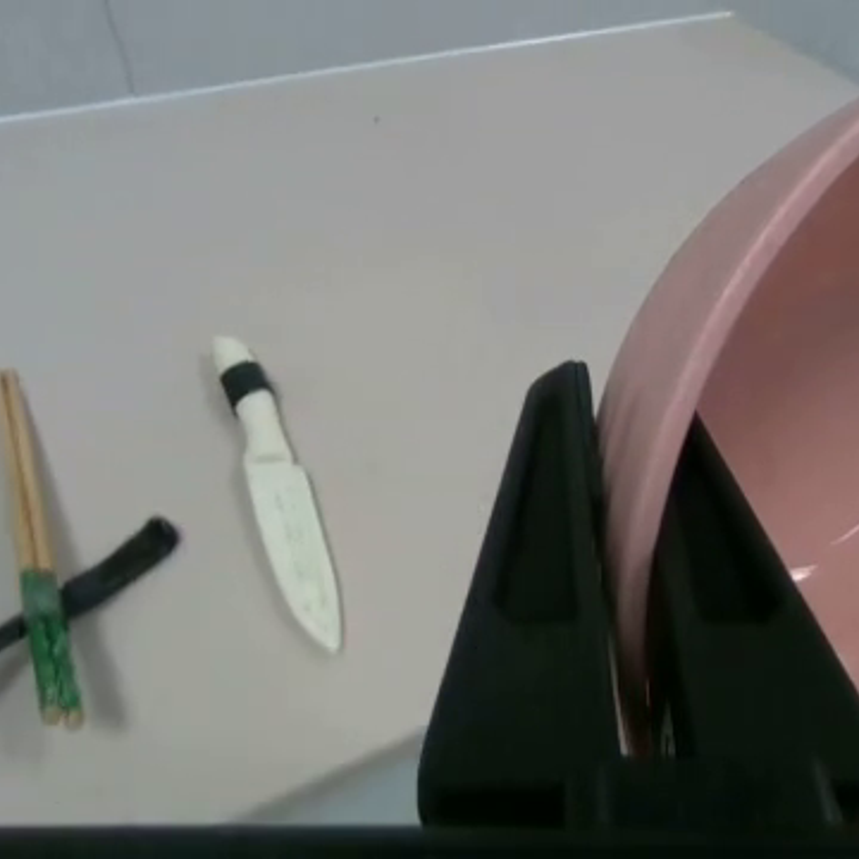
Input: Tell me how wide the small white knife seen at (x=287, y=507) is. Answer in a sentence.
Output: The real-world width of the small white knife seen at (x=287, y=507) is close to 2.9 cm.
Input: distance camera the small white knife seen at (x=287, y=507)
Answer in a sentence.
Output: The z-distance from the camera to the small white knife seen at (x=287, y=507) is 36.1 cm.
